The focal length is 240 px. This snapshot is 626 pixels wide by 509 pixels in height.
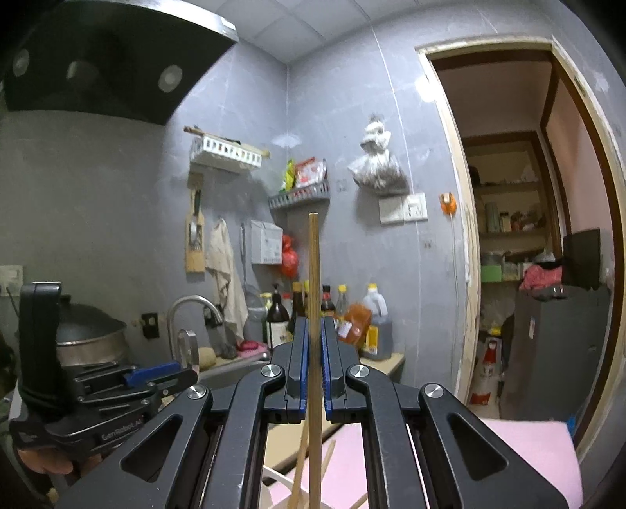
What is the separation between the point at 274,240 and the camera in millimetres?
933

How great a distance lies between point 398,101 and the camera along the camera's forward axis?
2.431ft

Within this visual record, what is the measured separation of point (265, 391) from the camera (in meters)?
0.072

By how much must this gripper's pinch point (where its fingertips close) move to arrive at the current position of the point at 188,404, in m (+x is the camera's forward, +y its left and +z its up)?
(-0.070, 0.040, -0.008)

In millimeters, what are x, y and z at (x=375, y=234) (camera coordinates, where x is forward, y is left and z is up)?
(829, -228, 95)

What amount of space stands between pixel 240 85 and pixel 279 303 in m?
1.008

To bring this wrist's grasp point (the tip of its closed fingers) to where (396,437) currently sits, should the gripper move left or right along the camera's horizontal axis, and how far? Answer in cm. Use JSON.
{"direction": "right", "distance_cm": 2.2}

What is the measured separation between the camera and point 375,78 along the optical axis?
789 millimetres

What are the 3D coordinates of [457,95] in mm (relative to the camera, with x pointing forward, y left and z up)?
(1284, -1150, 1304)

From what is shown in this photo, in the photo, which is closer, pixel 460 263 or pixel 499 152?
pixel 460 263

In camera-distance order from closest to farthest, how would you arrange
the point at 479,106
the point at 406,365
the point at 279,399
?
the point at 279,399 → the point at 406,365 → the point at 479,106

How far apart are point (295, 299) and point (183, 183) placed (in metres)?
0.556

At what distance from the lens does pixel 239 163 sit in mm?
783

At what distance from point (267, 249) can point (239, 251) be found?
0.107m

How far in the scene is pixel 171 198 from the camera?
0.677 m

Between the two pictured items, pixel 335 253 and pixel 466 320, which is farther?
pixel 335 253

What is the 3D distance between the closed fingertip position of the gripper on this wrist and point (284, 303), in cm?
79.0

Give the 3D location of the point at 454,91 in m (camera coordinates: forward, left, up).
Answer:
(1.255, -1.108, 1.307)

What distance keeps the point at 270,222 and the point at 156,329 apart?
0.634m

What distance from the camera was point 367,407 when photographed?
65mm

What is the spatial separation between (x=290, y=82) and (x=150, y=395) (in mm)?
1497

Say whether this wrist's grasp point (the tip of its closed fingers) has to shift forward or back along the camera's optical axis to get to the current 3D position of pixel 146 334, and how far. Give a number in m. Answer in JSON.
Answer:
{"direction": "forward", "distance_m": 0.435}

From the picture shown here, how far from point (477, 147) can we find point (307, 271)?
186.4 centimetres

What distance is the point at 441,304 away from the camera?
2.237ft

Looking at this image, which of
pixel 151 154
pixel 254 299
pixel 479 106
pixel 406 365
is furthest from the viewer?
pixel 479 106

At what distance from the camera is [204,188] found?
0.774 m

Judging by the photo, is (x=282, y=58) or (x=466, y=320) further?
(x=282, y=58)
